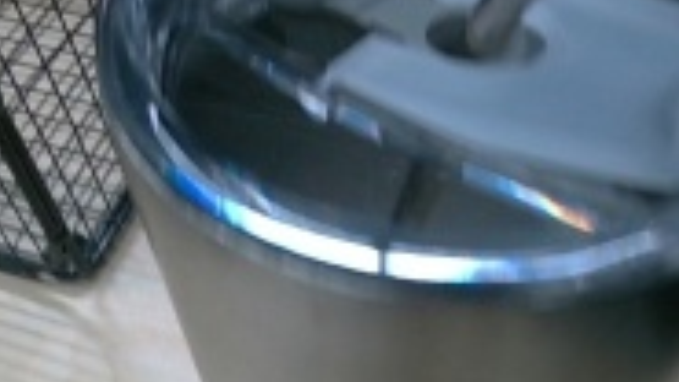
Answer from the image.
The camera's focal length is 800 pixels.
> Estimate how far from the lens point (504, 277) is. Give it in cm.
about 8.6 cm
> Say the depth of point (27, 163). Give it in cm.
about 21.6 cm
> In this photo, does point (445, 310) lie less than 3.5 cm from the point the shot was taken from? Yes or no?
no
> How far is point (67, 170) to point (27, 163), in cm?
about 8.6 cm
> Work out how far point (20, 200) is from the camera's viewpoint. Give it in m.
about 0.293 m
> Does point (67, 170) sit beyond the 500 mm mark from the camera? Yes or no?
no
